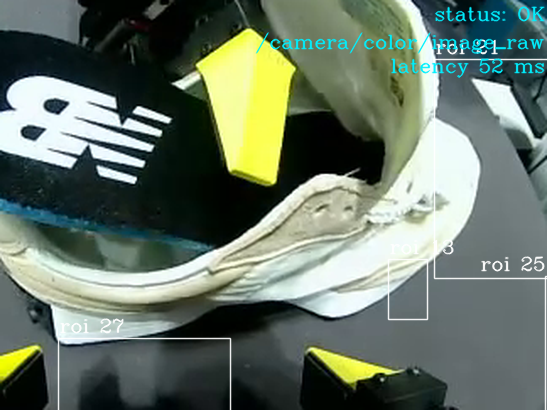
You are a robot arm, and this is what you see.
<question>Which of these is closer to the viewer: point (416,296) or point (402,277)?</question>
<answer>Between point (416,296) and point (402,277), the one that comes first in depth is point (402,277).</answer>
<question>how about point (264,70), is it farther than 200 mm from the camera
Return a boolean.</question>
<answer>False</answer>
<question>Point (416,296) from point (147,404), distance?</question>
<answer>The distance of point (416,296) from point (147,404) is about 178 mm.</answer>
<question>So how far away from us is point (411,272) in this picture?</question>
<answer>Relative to the camera, point (411,272) sits at a depth of 188 mm.</answer>
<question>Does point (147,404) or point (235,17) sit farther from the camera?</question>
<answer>Out of point (147,404) and point (235,17), the one further from the camera is point (147,404).</answer>
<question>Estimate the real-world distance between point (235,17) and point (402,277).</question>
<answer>Going straight from point (235,17) to point (402,277) covers 156 mm.</answer>
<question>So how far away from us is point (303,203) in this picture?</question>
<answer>From where the picture was taken, point (303,203) is about 109 mm away.</answer>
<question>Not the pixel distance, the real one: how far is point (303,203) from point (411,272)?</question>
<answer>Measured in 3D, the distance from point (303,203) to point (411,272) is 111 mm.</answer>
